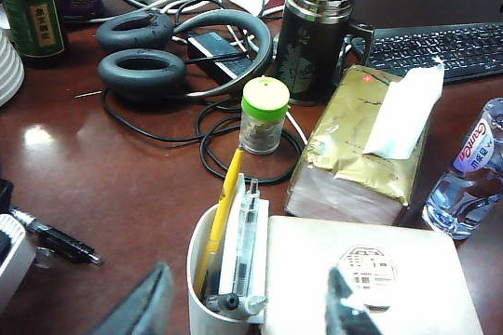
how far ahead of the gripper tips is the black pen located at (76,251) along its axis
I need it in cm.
18.4 cm in the pointing direction.
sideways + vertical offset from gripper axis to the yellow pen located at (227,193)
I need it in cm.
The alignment correction needed for the yellow pen located at (227,193) in the gripper frame is 3.6 cm left and 12.8 cm down.
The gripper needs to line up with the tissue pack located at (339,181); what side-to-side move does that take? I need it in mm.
53 mm right to line up with the tissue pack located at (339,181).
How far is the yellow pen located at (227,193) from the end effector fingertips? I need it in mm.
I estimate 212 mm.
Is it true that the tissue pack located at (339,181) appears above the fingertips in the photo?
Yes.
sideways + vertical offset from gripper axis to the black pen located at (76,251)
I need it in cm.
To line the gripper up with the black pen located at (76,251) in its own frame, it should move 17.5 cm left and 21.5 cm down.
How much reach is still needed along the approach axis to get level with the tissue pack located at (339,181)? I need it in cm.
Something like 23.0 cm.
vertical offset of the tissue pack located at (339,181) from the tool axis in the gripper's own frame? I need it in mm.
For the arm to point straight at the tissue pack located at (339,181), its up/down shift in gripper coordinates is 172 mm down.
